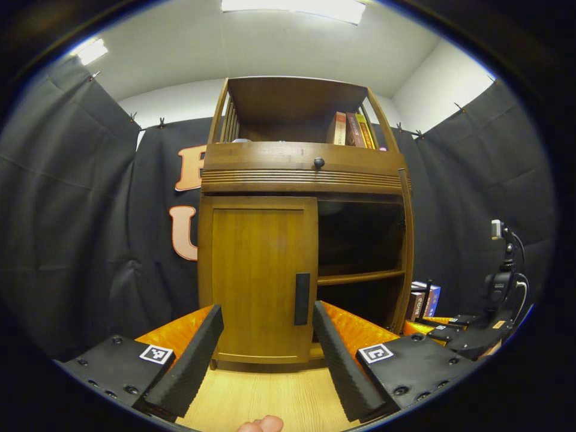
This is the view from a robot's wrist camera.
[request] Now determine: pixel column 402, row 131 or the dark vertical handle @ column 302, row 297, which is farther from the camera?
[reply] Pixel column 402, row 131.
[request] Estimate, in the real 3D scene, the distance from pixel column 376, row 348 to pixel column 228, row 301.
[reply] 40.6 cm.
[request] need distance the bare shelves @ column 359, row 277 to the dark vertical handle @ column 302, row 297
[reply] 16.7 cm.
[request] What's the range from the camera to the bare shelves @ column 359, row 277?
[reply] 44.8 cm.
